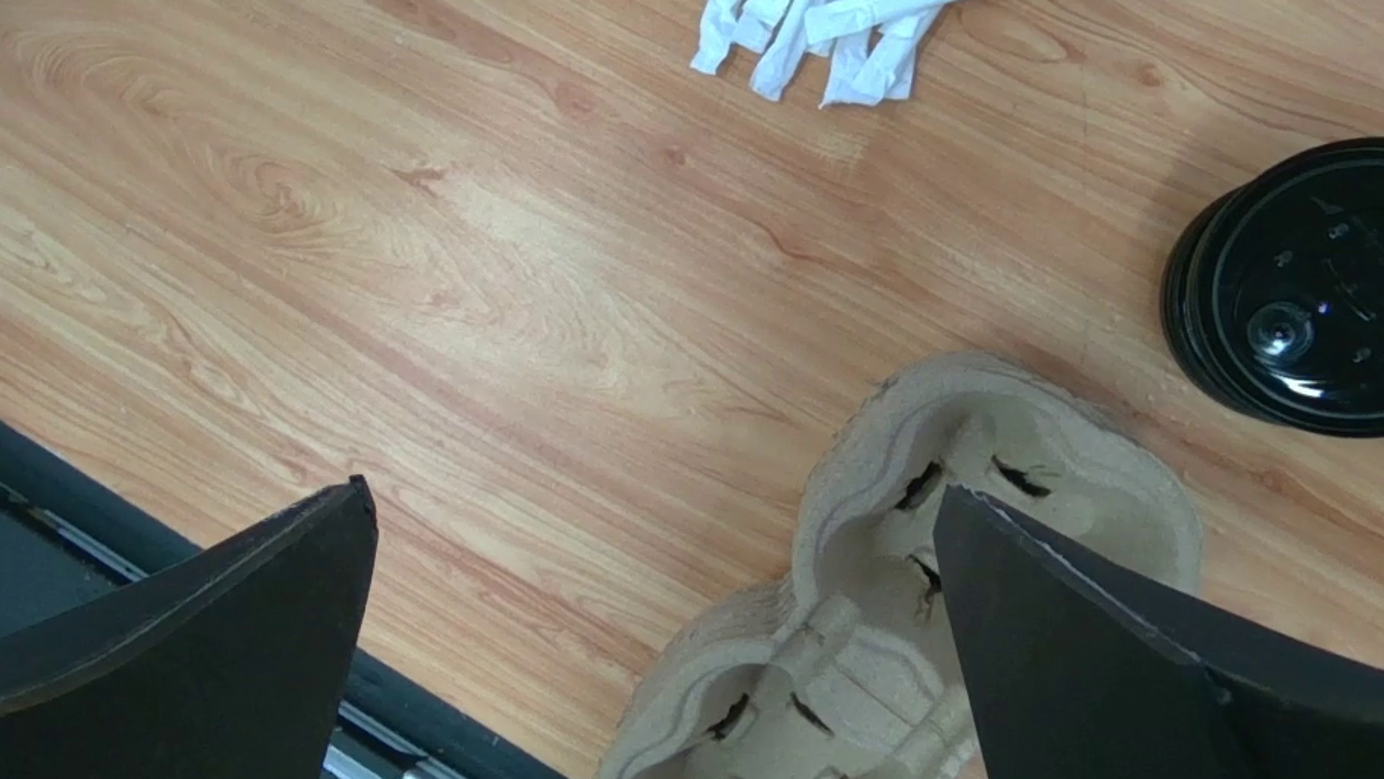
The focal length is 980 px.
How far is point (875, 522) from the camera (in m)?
0.329
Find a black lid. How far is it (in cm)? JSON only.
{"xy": [1358, 275], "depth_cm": 30.3}
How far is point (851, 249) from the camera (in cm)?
39.3
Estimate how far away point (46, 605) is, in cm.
47.5
